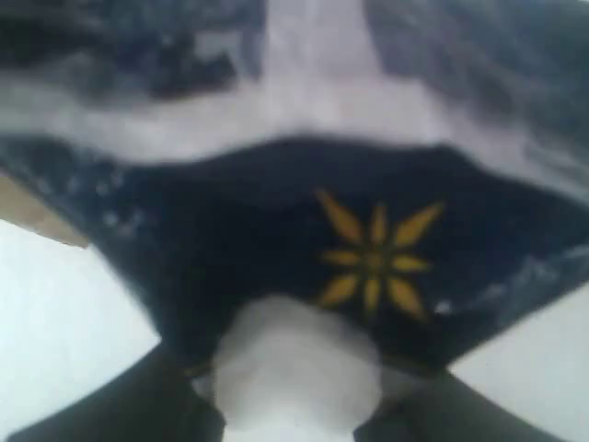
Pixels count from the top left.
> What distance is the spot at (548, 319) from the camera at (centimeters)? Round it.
Maybe 32 cm.
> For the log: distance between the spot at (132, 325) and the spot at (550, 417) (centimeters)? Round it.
roughly 29 cm
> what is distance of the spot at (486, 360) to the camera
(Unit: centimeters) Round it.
Its depth is about 31 cm.
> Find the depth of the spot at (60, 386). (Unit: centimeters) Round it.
Maybe 29 cm.
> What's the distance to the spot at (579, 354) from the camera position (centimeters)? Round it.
The camera is 32 cm from the spot at (579, 354).
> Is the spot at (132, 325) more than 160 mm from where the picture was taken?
Yes
